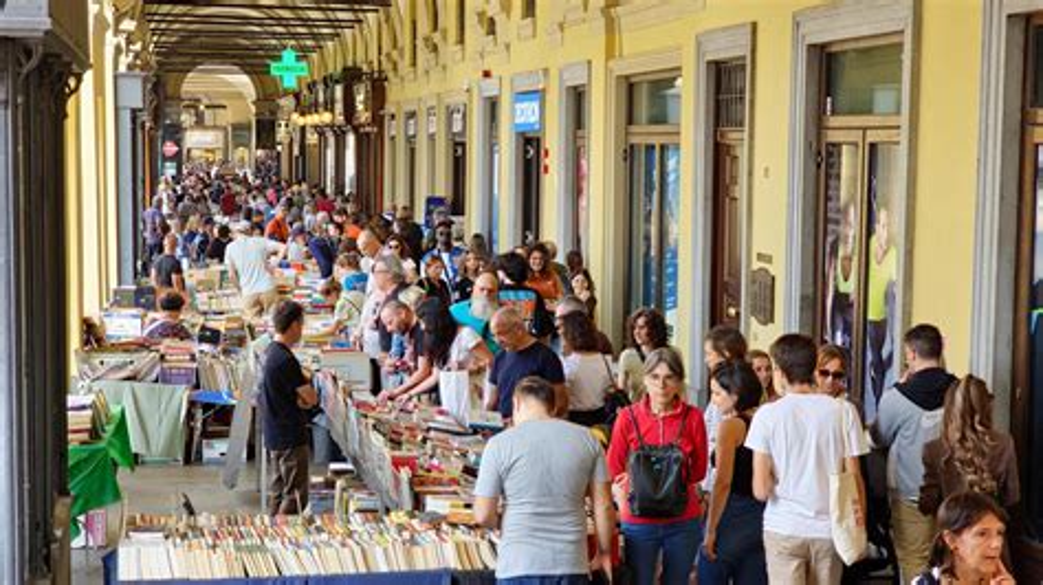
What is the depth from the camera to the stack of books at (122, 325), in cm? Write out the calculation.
Opposite edges: (101, 323), (144, 323)
Real size across the view ~ 32.4 cm
Size in pixels = 144 - 101 = 43 px
Focal length ~ 1680 px
Depth = focal length * real size / size in pixels = 1680 * 32.4 / 43 = 1265.9 cm
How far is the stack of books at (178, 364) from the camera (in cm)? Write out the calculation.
Opposite edges: (177, 340), (177, 384)
Real size across the view ~ 30.9 cm
Size in pixels = 384 - 340 = 44 px
Depth = focal length * real size / size in pixels = 1680 * 30.9 / 44 = 1179.8 cm
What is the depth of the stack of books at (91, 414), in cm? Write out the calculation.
Opposite edges: (88, 392), (88, 442)
Real size across the view ~ 25.8 cm
Size in pixels = 442 - 392 = 50 px
Depth = focal length * real size / size in pixels = 1680 * 25.8 / 50 = 866.9 cm
